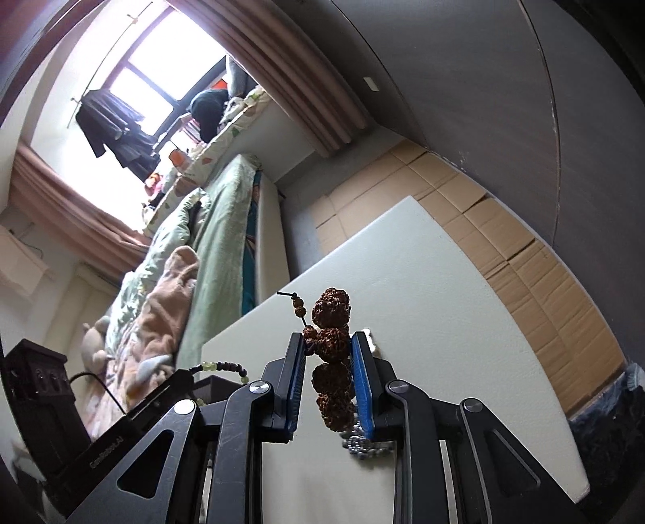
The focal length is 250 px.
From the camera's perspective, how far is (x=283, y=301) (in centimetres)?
33.6

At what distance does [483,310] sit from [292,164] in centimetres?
169.3

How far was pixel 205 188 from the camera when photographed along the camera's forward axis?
1472mm

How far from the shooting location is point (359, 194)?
1.134 metres

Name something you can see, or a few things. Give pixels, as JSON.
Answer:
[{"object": "black-beaded bracelet", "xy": [226, 367]}, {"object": "silver bead chain", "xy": [363, 443]}]

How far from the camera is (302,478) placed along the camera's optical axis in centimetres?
18.2

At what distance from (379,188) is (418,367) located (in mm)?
1019

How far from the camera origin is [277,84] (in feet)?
3.521

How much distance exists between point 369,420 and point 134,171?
2.448 metres

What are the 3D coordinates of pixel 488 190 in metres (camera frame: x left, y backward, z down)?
(-0.563, -0.690, -0.302)

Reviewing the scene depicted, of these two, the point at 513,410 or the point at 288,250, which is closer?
the point at 513,410

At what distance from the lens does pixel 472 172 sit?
71.8 cm

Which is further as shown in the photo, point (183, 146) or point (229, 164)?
point (183, 146)

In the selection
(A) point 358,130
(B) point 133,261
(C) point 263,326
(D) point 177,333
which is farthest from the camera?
(B) point 133,261

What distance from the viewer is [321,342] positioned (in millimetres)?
119

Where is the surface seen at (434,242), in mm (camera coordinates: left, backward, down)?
(-107, -228, -35)

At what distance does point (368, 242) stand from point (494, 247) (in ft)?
1.764

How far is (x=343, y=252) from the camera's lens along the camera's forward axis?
309 mm
